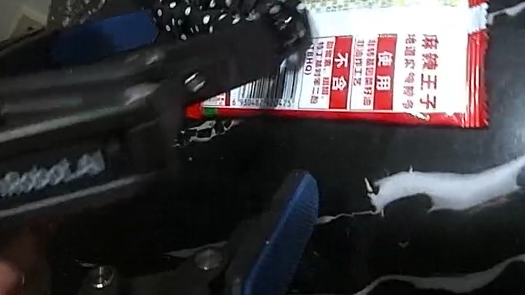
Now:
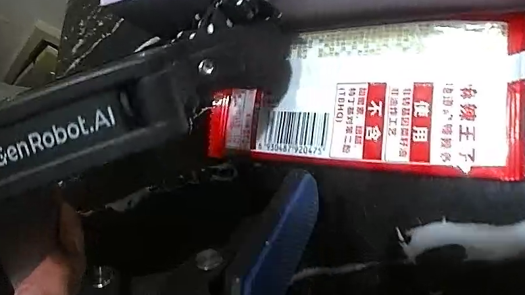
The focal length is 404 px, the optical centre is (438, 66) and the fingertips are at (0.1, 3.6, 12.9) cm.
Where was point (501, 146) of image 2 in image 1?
[461, 93]
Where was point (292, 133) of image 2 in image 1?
[263, 88]
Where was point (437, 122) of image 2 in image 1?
[400, 71]
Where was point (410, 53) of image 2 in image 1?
[376, 8]
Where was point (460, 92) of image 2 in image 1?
[422, 43]
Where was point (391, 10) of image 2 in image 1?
out of view
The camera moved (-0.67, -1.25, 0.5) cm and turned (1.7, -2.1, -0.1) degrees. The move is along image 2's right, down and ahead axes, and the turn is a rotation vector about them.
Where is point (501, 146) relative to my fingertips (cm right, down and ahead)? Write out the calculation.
Match in image 1: (461, 93)
Lens distortion: small
Without the rotation = (461, 93) rotated by (-1.7, 2.1, 0.1) degrees = (476, 105)
Shift in y = 105 - 146 = -41 px
Pixels from centre = 105 - 66 = 39 px
Depth = (focal length * move down - pixels from centre * move ahead) / shift = (404 * (-1.25) - 39 * 0.5) / (-41) = (-505 - 19.5) / (-41) = -524.5 / (-41) = 12.8 cm
Right of the camera = (x - centre x) * depth / focal length = (501 - 438) * 12.8 / 404 = 2.0 cm
Down from the camera = (y - centre y) * depth / focal length = (146 - 66) * 12.8 / 404 = 2.5 cm
From the fingertips = (right, down, depth) - fingertips = (2.0, 2.5, 12.8) - (0.1, 3.6, 12.9) = (1.9, -1.1, -0.1) cm
If I closed now, would that point be between the fingertips? maybe
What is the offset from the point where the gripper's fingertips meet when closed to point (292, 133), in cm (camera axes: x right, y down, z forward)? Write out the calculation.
Match in image 1: (263, 88)
Lens distortion: noticeable, but triangulation still works here
Without the rotation = (263, 88) rotated by (-1.7, 2.1, 0.1) degrees = (280, 99)
Shift in y = 99 - 133 = -34 px
Pixels from centre = 99 - 66 = 33 px
Depth = (focal length * move down - pixels from centre * move ahead) / shift = (404 * (-1.25) - 33 * 0.5) / (-34) = (-505 - 16.5) / (-34) = -521.5 / (-34) = 15.3 cm
Right of the camera ≈ -5.9 cm
Down from the camera ≈ 2.7 cm
From the fingertips = (right, down, depth) - fingertips = (-5.9, 2.7, 15.3) - (0.1, 3.6, 12.9) = (-6.0, -0.9, 2.4) cm
If I closed now, would that point be between the fingertips? no
